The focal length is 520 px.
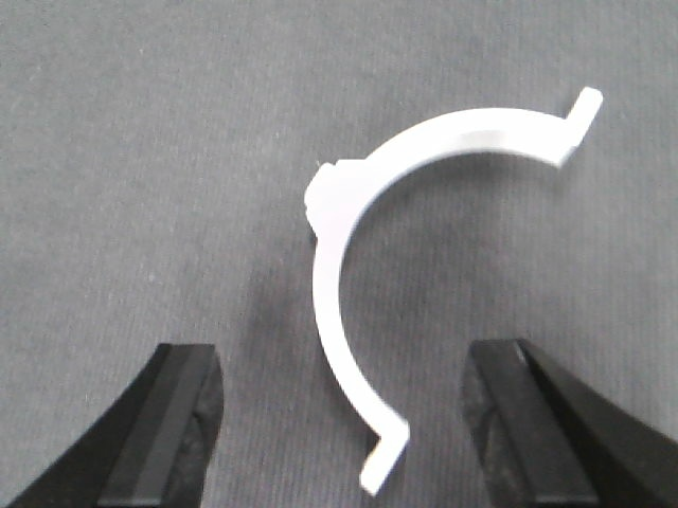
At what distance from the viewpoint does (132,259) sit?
21.0cm

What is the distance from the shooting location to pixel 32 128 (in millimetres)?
231

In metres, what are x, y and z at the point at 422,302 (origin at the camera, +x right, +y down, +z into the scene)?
(0.031, 0.025, 0.192)

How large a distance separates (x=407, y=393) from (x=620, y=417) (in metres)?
0.108

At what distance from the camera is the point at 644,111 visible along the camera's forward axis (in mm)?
197

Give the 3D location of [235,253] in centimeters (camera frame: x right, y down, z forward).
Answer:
(-4.0, 0.7, 20.6)

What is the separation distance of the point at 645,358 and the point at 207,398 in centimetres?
15.1

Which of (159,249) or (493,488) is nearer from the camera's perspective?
(493,488)

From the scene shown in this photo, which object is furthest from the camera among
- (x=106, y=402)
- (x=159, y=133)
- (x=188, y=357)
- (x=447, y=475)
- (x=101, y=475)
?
(x=159, y=133)

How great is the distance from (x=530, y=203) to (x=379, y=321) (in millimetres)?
71

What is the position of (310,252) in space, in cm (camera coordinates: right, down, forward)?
(-1.0, 0.7, 20.2)

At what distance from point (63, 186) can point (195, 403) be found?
0.166 metres

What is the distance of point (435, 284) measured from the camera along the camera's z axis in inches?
7.61

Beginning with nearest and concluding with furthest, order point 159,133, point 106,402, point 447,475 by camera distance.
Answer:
point 447,475 < point 106,402 < point 159,133

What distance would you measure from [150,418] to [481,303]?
0.132m

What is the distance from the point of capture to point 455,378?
0.604ft

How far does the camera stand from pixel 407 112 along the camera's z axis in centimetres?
21.0

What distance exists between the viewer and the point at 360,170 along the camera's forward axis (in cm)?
18.8

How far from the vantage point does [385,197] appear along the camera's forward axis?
204 millimetres

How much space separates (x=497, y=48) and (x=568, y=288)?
9.9 cm

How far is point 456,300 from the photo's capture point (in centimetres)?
19.1

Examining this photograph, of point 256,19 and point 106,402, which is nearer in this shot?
point 106,402
